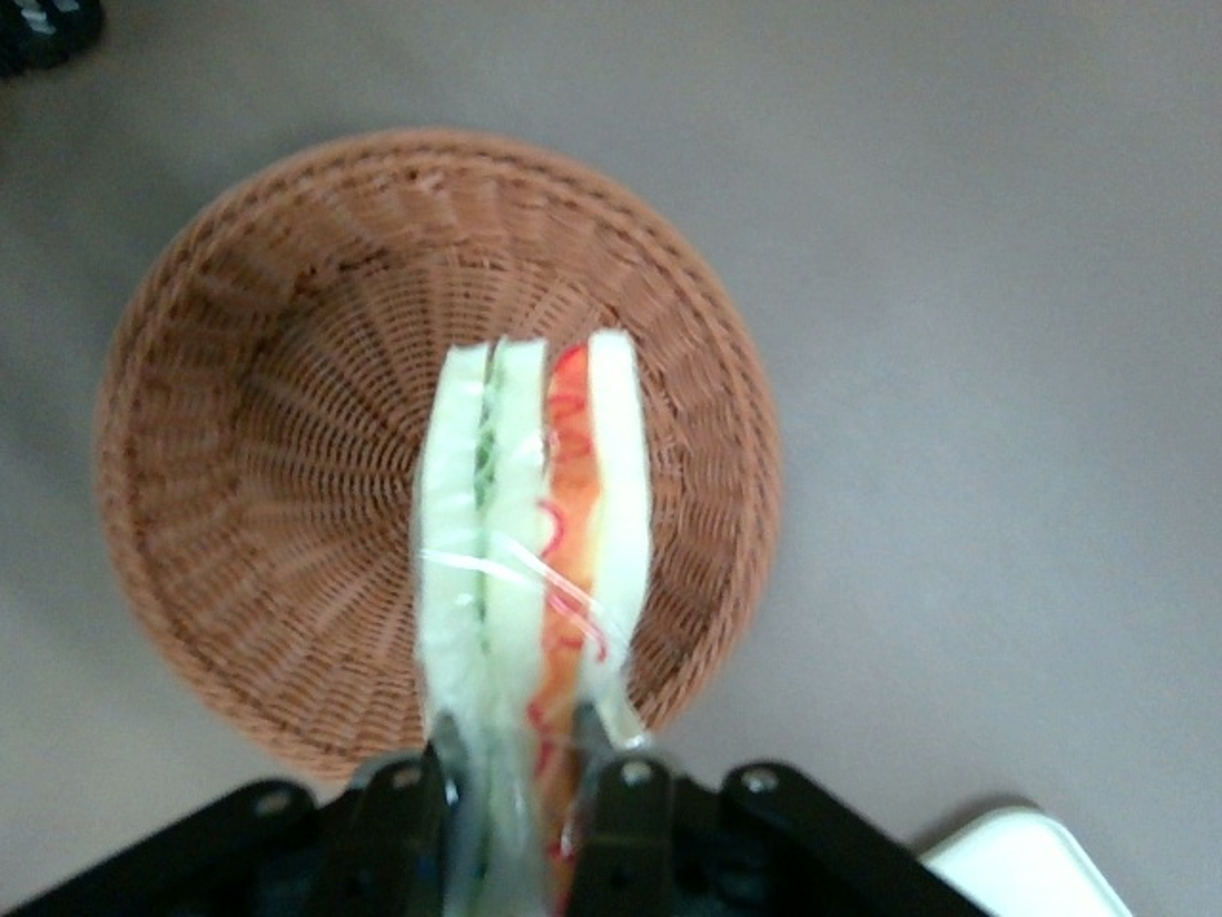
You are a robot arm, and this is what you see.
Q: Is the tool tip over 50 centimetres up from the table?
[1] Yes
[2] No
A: [2]
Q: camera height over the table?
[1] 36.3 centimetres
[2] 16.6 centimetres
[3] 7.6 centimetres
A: [1]
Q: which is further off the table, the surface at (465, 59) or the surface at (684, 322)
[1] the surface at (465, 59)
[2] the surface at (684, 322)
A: [2]
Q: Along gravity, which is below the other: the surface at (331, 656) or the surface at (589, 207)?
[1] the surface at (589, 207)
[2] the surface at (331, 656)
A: [2]
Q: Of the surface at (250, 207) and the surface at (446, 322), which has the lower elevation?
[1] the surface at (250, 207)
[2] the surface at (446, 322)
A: [2]
